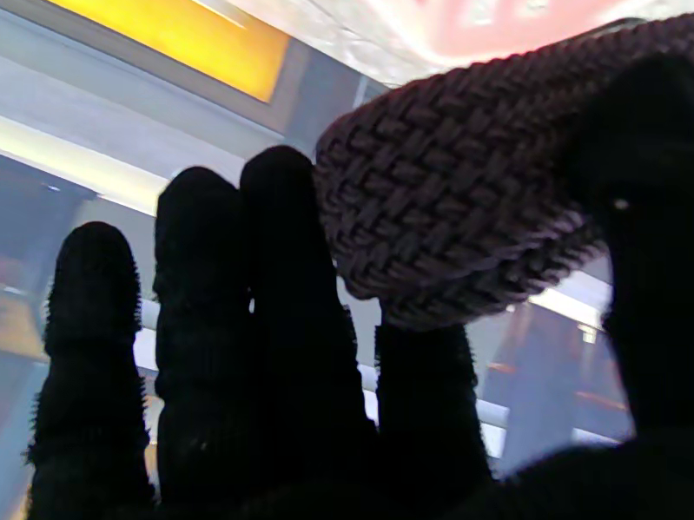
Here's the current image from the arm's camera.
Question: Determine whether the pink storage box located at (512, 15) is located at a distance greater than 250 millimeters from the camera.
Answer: No

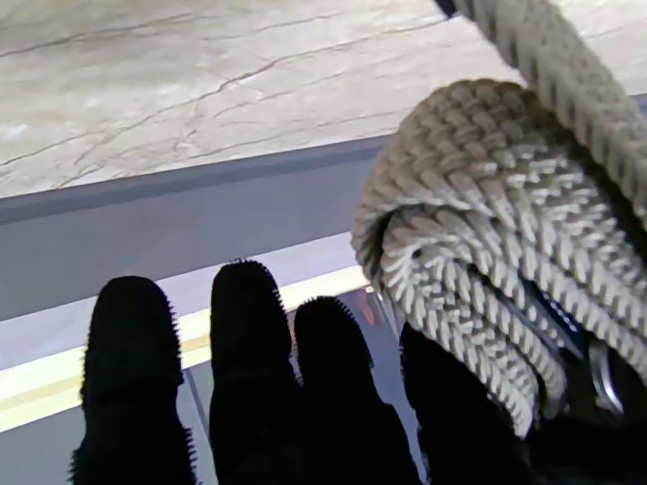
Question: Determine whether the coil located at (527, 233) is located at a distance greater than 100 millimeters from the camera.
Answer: No

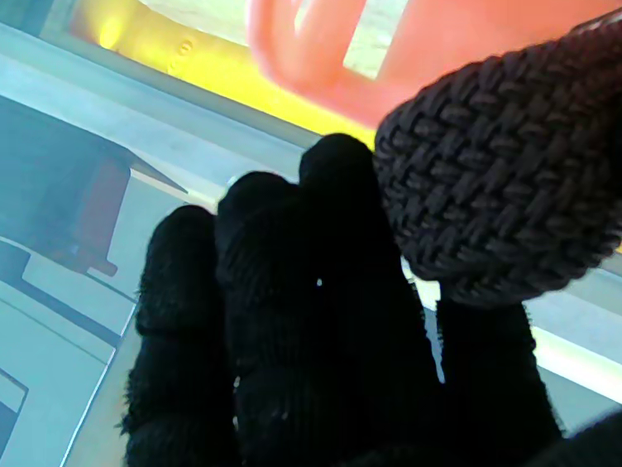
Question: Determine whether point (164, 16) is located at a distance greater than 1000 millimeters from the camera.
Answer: No

